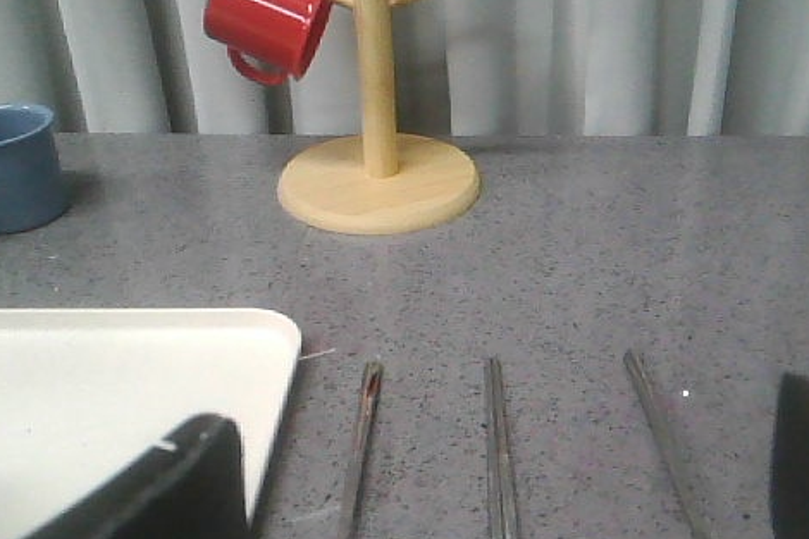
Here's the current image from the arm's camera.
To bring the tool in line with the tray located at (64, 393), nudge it left.
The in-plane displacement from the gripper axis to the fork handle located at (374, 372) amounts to 0.07 metres left and 0.15 metres down.
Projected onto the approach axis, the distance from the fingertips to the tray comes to 0.28 metres.
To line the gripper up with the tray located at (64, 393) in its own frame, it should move 0.22 metres left and 0.15 metres down.
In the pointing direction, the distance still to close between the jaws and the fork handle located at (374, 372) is 0.30 metres.
